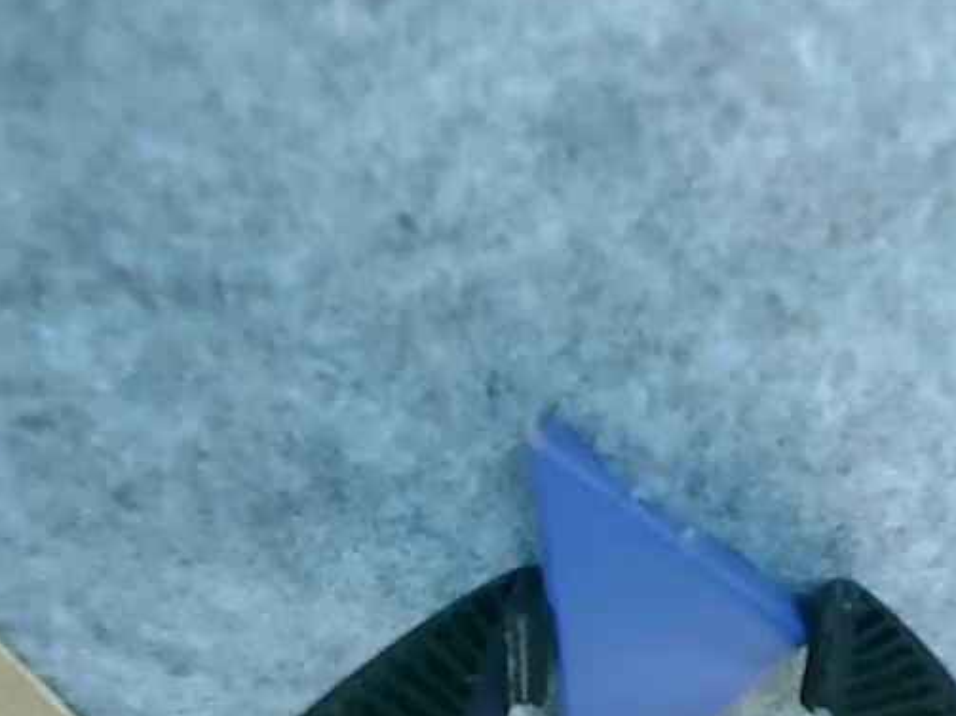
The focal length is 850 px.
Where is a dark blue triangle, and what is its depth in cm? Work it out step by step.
Location: (668, 621)
Endpoints: (556, 621), (788, 591)
Size in pixels = sqrt((788 - 556)**2 + (621 - 591)**2) = 234 px
Actual size ~ 3.1 cm
Distance from the camera = focal length * actual size / size in pixels = 850 * 3.1 / 234 = 11.3 cm
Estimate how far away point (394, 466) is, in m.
0.11
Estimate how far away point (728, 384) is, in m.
0.10
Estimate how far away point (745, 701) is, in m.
0.13
